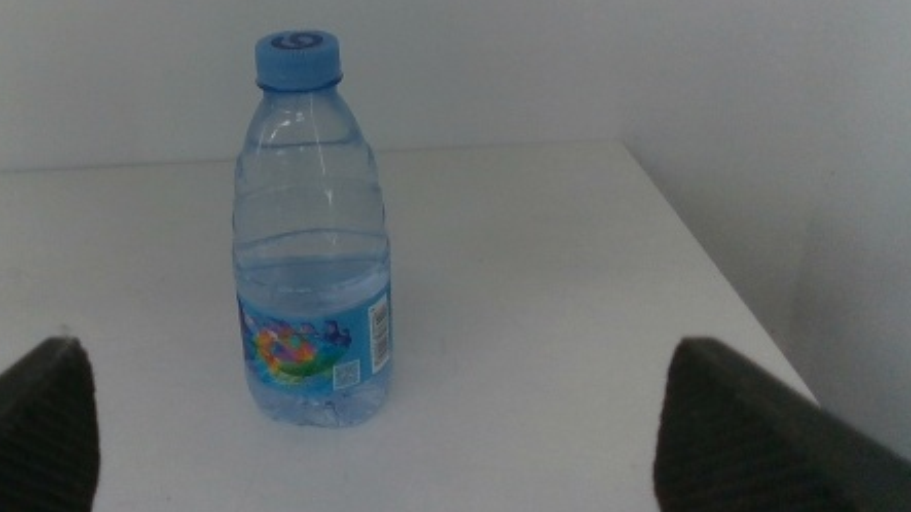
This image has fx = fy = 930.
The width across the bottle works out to 61 mm.
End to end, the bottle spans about 165 mm.
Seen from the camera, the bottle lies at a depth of 365 mm.
